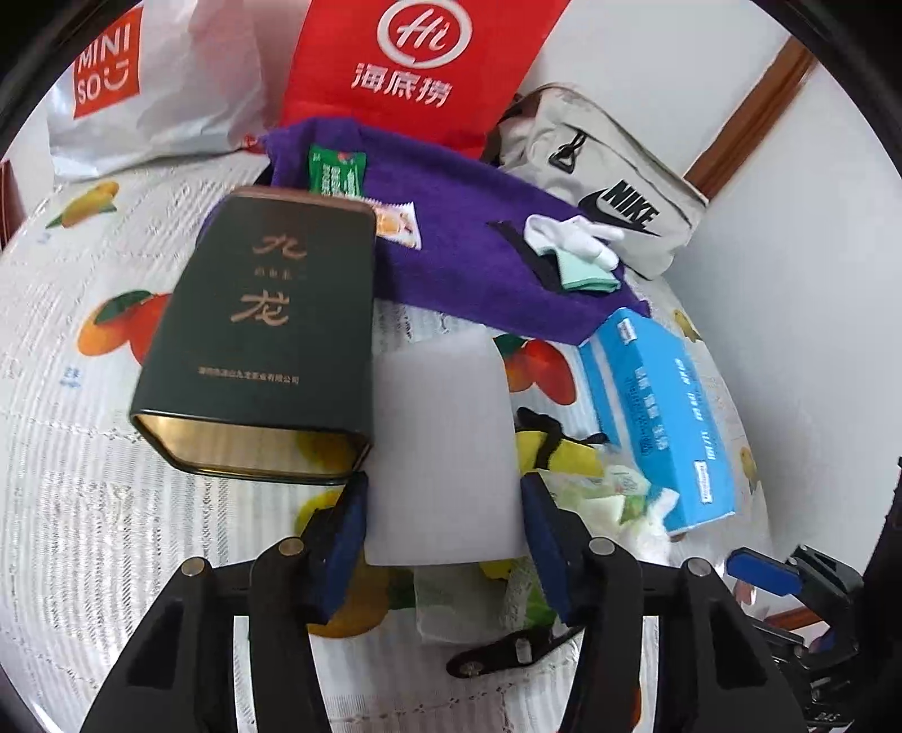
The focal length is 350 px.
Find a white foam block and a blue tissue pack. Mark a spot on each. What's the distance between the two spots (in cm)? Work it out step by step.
White foam block: at (440, 467), depth ≈ 10.4 cm
Blue tissue pack: at (677, 449), depth ≈ 16.7 cm
Difference in the image plane ≈ 13.7 cm
Depth difference = 16.7 − 10.4 = 6.3 cm
Straight-line distance = √(difference in the image plane² + depth difference²) = √(13.7² + 6.3²) = 15.1 cm
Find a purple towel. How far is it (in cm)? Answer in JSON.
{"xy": [468, 273], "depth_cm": 19.5}
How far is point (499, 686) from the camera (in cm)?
11.7
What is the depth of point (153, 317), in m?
0.14
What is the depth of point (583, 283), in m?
0.29
